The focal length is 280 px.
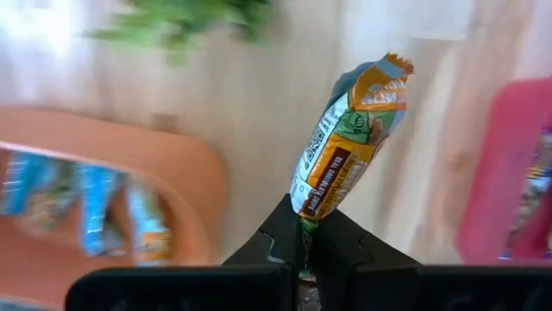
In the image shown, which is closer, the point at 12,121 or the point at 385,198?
the point at 12,121

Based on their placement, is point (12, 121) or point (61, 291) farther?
point (61, 291)

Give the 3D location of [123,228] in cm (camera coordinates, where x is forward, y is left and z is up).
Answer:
(30.4, 17.0, -7.7)

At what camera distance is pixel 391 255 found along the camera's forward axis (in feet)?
0.201

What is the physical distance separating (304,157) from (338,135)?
14mm

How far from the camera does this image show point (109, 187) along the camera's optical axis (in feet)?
0.900

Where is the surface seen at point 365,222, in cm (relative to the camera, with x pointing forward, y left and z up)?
(27.8, -8.7, -6.4)

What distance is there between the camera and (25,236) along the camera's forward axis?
0.997 feet

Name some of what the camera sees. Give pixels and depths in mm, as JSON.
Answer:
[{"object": "tan-brown granola bar", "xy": [350, 142], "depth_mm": 71}]

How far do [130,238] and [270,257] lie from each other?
30.3 centimetres

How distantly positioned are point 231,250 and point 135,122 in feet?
0.539

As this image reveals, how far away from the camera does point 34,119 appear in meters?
0.223

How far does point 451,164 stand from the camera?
0.251m

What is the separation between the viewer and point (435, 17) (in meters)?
0.215

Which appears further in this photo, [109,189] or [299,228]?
[109,189]

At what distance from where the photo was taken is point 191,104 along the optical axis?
0.256 metres

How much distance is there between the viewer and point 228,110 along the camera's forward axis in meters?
0.255

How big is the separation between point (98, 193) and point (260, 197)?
0.159m
